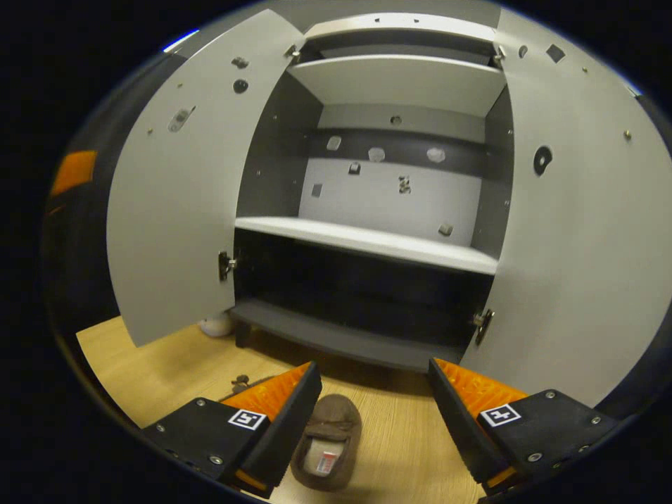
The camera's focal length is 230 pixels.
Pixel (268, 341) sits 507 mm from the camera.
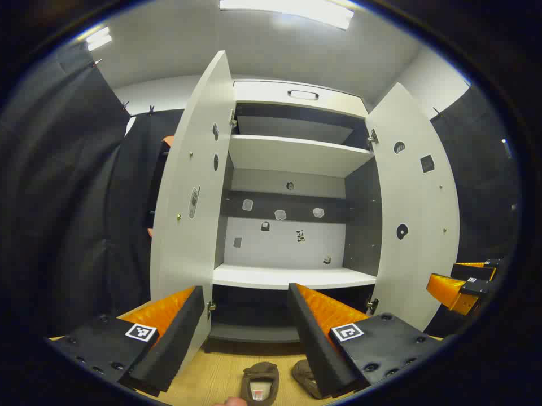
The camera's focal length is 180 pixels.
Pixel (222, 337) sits 385 mm from the camera.
